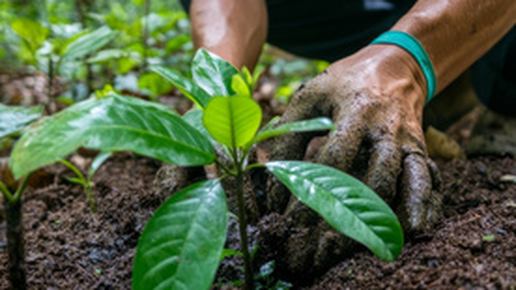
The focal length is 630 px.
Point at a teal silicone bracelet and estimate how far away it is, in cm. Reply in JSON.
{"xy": [414, 53], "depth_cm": 52.6}
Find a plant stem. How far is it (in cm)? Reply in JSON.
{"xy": [15, 279], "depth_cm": 33.8}
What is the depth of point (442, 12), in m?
0.54
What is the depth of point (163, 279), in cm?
31.4
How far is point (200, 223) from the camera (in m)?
0.33
